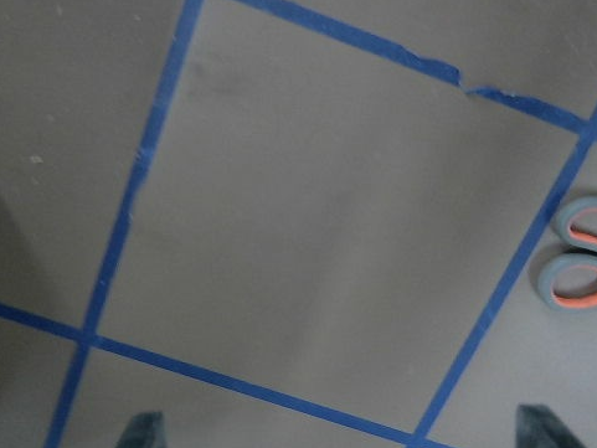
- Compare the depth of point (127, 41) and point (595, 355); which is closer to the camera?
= point (127, 41)
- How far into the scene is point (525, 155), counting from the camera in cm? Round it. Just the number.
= 34
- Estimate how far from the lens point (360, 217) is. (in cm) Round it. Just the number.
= 35
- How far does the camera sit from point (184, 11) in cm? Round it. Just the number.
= 31
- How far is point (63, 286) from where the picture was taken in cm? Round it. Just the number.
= 37
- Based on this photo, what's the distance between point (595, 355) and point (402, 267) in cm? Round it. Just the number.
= 15
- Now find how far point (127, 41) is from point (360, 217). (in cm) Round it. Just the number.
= 17
